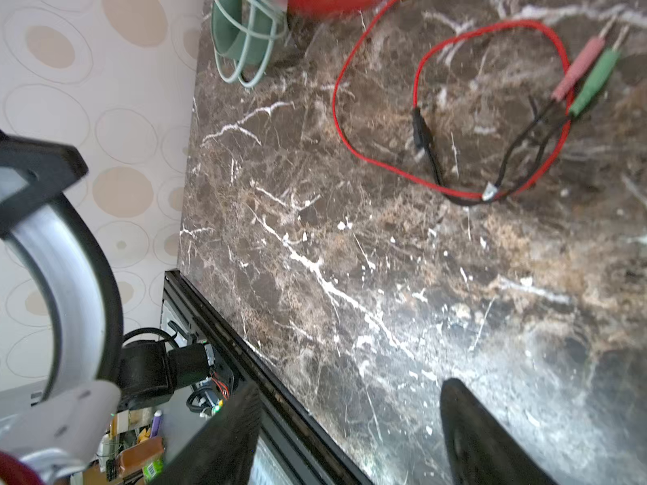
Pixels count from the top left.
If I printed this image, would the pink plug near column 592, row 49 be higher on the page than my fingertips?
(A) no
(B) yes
B
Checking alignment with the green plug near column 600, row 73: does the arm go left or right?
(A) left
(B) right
B
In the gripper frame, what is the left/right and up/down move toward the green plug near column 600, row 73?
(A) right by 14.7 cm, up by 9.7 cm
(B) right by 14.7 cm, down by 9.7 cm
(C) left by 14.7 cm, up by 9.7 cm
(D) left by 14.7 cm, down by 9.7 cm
A
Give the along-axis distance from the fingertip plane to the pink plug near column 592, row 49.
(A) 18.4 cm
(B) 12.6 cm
B
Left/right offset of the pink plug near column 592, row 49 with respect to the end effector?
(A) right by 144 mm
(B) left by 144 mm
A
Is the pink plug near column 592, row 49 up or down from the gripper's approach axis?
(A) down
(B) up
B
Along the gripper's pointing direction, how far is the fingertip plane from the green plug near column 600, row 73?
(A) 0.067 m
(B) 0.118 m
B
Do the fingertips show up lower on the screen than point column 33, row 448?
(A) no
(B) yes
A
